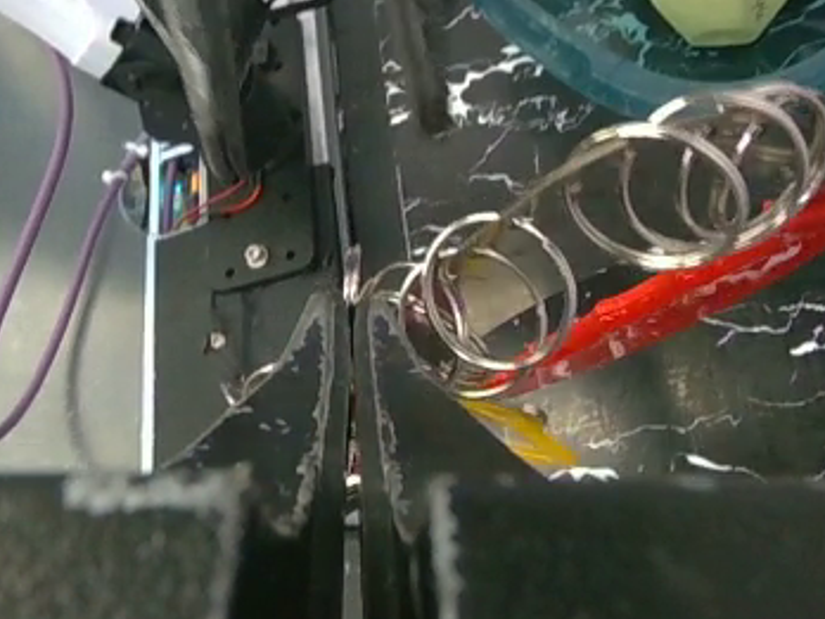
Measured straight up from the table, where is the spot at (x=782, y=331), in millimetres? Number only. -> 0
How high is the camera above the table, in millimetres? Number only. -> 449
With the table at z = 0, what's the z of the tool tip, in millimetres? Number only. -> 320
